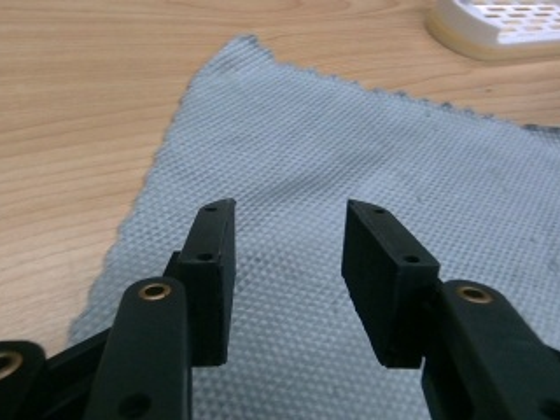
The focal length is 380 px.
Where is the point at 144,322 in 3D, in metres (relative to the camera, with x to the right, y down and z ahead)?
(-0.022, 0.018, 0.060)

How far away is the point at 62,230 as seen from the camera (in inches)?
5.57

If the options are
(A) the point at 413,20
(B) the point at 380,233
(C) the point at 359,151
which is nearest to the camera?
(B) the point at 380,233

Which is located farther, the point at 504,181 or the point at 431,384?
the point at 504,181

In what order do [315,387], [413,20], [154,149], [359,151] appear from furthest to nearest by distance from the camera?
[413,20]
[359,151]
[154,149]
[315,387]

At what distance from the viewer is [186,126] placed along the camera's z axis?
186 millimetres

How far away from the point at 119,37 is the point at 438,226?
0.660 ft

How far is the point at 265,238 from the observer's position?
0.159m

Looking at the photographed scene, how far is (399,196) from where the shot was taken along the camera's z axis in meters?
0.192

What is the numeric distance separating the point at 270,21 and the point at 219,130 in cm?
11.4

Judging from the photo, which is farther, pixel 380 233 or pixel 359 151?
pixel 359 151

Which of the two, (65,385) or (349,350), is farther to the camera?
(349,350)

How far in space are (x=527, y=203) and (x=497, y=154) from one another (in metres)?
0.033

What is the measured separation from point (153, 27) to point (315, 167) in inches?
5.33

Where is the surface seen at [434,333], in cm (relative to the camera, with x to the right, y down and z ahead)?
(2.8, 2.3, 7.2)

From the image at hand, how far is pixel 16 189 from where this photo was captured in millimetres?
146

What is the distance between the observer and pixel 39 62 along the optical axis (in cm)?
18.7

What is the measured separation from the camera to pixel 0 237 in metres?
0.134

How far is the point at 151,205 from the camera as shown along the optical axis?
15.6 centimetres

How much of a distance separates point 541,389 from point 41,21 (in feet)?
0.863

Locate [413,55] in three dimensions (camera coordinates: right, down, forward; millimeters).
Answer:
(94, -109, 273)

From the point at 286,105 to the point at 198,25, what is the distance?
8.5 cm

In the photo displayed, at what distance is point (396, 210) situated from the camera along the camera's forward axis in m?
0.187
